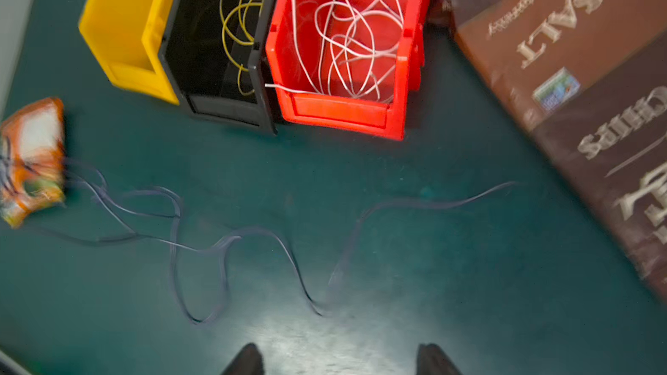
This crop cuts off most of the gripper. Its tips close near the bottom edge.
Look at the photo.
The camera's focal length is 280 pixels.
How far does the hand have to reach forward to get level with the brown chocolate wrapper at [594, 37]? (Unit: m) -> 0.179
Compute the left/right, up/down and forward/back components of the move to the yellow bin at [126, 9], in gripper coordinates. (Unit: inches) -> 10.2 to the left / 5.0 up / 13.5 forward
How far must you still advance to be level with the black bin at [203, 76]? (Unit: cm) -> 28.4
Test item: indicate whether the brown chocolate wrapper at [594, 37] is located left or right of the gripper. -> right
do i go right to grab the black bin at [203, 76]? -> no
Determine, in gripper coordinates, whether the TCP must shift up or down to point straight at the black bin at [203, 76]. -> up
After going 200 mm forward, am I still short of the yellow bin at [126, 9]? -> yes
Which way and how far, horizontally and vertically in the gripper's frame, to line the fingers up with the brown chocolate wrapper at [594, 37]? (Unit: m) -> 0.191 to the right / 0.094 up
